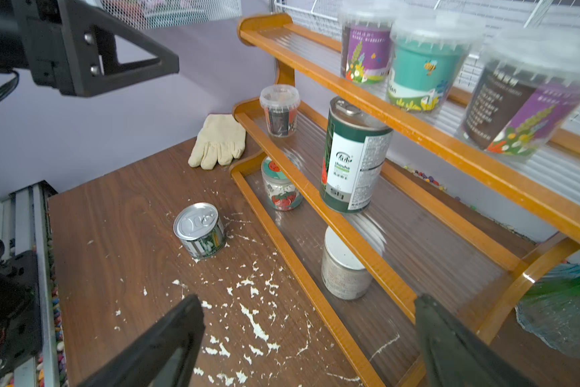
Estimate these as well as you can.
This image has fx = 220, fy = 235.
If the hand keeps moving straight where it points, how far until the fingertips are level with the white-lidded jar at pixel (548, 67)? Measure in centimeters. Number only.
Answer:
7.5
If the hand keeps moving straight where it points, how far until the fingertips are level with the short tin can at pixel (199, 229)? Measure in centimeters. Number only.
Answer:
25.2
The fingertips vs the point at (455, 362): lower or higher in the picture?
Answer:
higher
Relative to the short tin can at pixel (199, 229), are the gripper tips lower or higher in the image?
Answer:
lower
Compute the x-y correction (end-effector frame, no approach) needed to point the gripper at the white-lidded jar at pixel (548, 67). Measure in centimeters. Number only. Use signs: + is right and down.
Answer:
(13.2, -8.5)
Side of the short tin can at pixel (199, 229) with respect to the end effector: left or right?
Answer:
left
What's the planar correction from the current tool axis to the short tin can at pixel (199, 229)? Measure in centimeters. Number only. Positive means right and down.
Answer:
(-19.1, 15.7)
